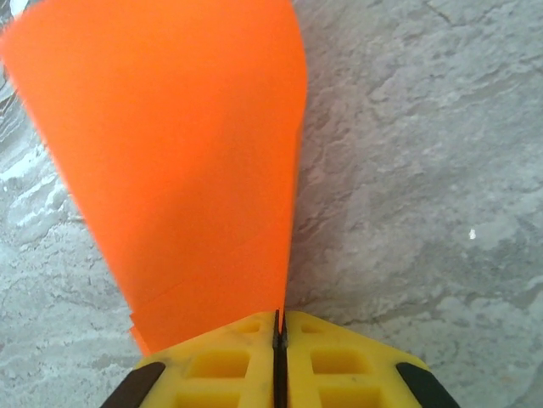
From where this photo was taken, how far away is pixel column 127, row 62? Use cm. A rough figure will do. Spell it out.
Eleven centimetres
Calculate the distance from pixel column 58, row 245 to pixel column 313, row 273. Use cm. A rough figure will do. Spell it out.
Eleven centimetres
Guess how far pixel column 58, row 245 is from the lens. Use cm. A rough figure will do. Spell it out.
Fourteen centimetres
For this image, determine the depth of pixel column 422, row 64. Use cm. A rough figure will do. Spell it out.
Nine centimetres
What is the direct line distance between pixel column 484, row 311 and pixel column 208, row 304? Use cm. A rough figure will do. Spell it out.
Eight centimetres
Estimate the real-world distance between pixel column 422, row 64 and pixel column 224, row 310. Use cm. A rough figure will do. Spell it out.
Nine centimetres
Which of pixel column 484, row 311 or pixel column 224, row 310 is the shorter distance from the camera?
Pixel column 484, row 311
